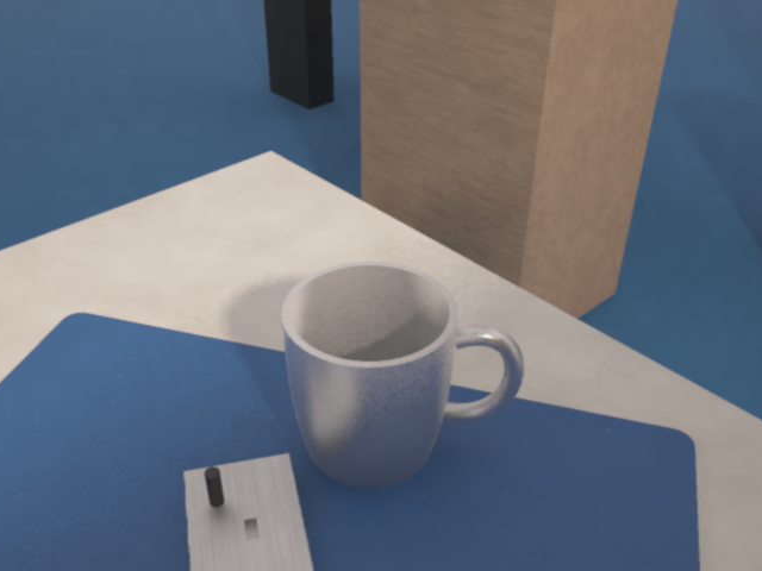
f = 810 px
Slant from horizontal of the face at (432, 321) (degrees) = 89°
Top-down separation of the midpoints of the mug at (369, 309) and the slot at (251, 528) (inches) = 3.5 inches
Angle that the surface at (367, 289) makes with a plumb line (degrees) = 1°
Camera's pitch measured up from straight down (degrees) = 55°
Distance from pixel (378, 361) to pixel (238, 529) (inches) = 4.9 inches
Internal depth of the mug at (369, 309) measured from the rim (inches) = 3.3 inches
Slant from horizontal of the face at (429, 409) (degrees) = 87°
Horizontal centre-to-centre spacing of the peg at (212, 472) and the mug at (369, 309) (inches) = 3.6 inches
